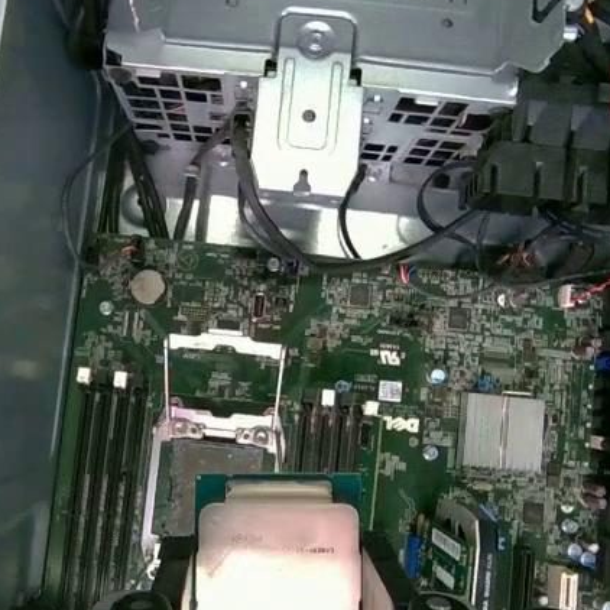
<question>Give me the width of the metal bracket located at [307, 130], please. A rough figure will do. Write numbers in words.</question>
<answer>two inches</answer>
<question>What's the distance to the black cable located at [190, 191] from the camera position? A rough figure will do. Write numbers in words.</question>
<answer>fourteen inches</answer>
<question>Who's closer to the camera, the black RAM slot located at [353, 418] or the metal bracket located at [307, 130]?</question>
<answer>the metal bracket</answer>
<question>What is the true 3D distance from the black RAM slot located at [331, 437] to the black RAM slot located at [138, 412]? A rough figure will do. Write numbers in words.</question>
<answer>four inches</answer>
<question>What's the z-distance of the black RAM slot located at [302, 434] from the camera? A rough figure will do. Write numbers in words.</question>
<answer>thirteen inches</answer>
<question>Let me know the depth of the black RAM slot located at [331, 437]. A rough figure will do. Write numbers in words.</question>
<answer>thirteen inches</answer>
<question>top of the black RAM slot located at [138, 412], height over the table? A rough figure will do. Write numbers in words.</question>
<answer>one inch</answer>
